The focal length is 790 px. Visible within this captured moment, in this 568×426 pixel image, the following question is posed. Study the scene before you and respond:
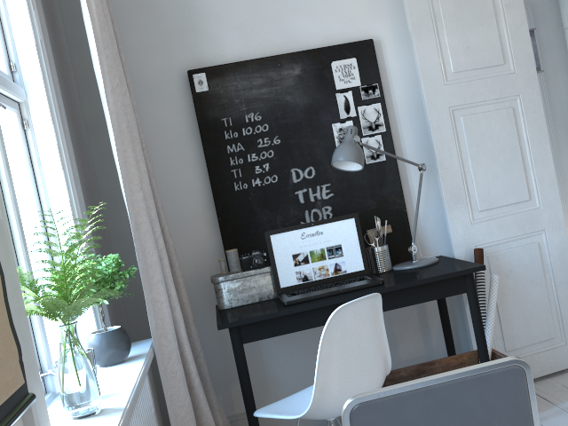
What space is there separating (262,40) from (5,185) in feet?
6.08

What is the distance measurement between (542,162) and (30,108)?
99.4 inches

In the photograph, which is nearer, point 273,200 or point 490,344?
point 490,344

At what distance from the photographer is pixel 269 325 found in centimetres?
329

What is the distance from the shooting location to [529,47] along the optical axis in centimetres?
405

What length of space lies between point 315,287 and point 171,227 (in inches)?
33.3

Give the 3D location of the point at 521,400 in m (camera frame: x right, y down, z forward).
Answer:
(0.51, 0.41, 1.67)

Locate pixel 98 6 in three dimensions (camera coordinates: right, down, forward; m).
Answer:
(-0.72, -0.80, 3.13)

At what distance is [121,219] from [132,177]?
2.73 feet

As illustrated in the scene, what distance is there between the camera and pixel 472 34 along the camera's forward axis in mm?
3968

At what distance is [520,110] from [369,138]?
81 cm

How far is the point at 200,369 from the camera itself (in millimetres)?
3652

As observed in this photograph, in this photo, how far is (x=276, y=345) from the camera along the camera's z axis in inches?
158

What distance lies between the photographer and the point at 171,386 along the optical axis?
125 inches

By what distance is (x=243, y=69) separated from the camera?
393cm

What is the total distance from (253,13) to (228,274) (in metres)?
1.34

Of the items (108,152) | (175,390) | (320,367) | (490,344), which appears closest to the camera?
(320,367)

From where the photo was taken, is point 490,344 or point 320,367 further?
point 490,344

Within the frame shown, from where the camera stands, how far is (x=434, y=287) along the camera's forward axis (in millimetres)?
3351

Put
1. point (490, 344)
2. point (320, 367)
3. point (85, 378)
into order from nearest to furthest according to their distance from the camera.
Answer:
1. point (85, 378)
2. point (320, 367)
3. point (490, 344)

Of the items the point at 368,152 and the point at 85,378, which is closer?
the point at 85,378

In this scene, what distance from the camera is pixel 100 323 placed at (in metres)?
3.08

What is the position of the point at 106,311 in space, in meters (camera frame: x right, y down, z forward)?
(-0.71, 0.39, 3.22)
